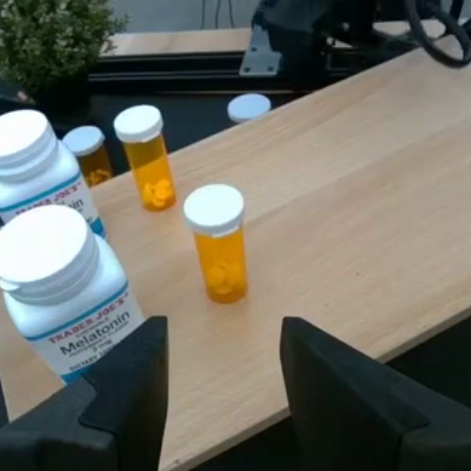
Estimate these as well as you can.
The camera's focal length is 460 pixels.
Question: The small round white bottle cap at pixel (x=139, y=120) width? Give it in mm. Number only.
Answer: 26

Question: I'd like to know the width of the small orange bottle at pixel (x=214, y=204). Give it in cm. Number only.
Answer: 2.2

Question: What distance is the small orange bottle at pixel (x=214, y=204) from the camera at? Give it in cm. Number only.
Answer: 20.3

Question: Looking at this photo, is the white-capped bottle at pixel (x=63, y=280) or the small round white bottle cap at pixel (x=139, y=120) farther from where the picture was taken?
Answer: small round white bottle cap

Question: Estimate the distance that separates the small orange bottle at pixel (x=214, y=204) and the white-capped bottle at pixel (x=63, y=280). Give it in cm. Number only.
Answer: 7.4

